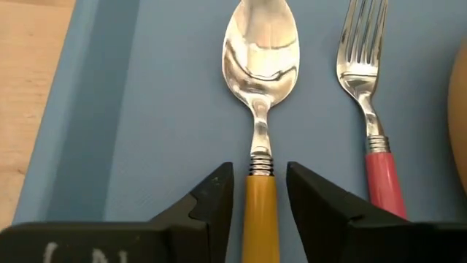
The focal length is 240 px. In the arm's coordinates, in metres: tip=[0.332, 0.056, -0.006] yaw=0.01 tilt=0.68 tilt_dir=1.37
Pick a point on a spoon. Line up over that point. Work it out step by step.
Spoon: at (260, 50)
Where the gripper would land: (256, 176)
Gap right in the image ≈ 0.003 m
Gap up in the image ≈ 0.066 m
Image right, in the arm's axes = (cos(yaw), sin(yaw)) = (cos(0.01), sin(0.01)) = (1.000, 0.010)
Image up, in the arm's axes = (-sin(yaw), cos(yaw)) = (-0.010, 1.000)
Move = gap right * image right + gap up * image up = 0.003 * (1.000, 0.010) + 0.066 * (-0.010, 1.000) = (0.002, 0.066) m
New position = tip + move = (0.332, 0.056) + (0.002, 0.066) = (0.334, 0.122) m
Length of the move = sqrt(0.002^2 + 0.066^2) = 0.066 m
Lined up before moving (within 0.02 m)? 0.066 >= 0.02, so no
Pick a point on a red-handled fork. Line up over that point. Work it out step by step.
Red-handled fork: at (368, 95)
Where the gripper would land: (256, 176)
Gap right in the image ≈ 0.067 m
Gap up in the image ≈ 0.047 m
Image right, in the arm's axes = (cos(yaw), sin(yaw)) = (cos(0.01), sin(0.01)) = (1.000, 0.010)
Image up, in the arm's axes = (-sin(yaw), cos(yaw)) = (-0.010, 1.000)
Move = gap right * image right + gap up * image up = 0.067 * (1.000, 0.010) + 0.047 * (-0.010, 1.000) = (0.067, 0.048) m
New position = tip + move = (0.332, 0.056) + (0.067, 0.048) = (0.399, 0.104) m
Length of the move = sqrt(0.067^2 + 0.048^2) = 0.082 m
Lined up before moving (within 0.02 m)? 0.082 >= 0.02, so no
